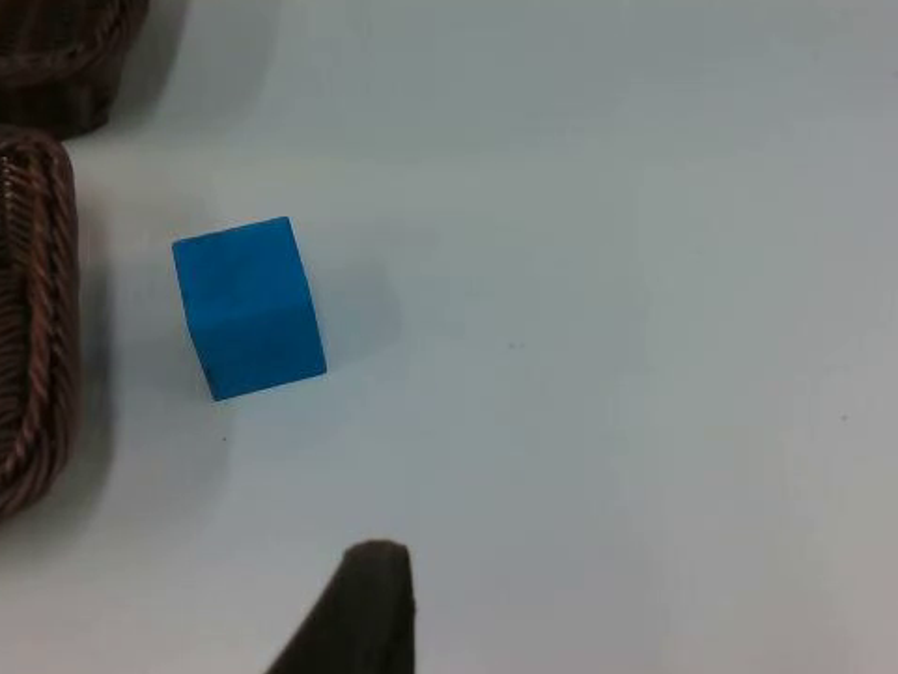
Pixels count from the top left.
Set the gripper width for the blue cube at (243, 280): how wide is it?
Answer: 4.8 cm
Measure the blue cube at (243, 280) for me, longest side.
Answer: 6.7 cm
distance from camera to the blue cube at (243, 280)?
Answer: 45.0 cm
